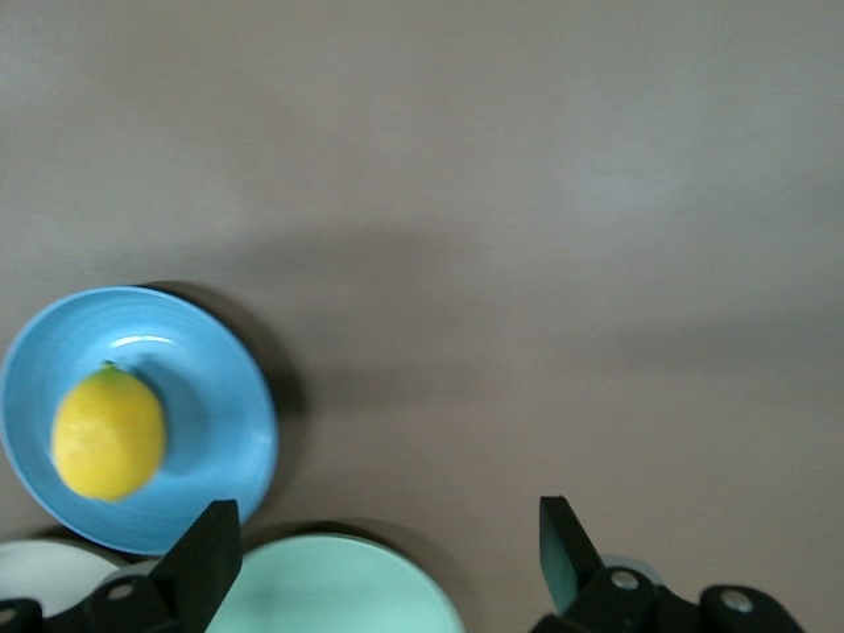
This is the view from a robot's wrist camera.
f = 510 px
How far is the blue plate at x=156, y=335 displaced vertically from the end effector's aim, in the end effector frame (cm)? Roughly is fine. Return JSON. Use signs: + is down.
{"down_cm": -3}
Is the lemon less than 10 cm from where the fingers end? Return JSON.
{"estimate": false}
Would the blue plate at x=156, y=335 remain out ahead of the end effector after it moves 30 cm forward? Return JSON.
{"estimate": false}
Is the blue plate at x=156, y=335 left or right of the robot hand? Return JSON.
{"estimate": "left"}
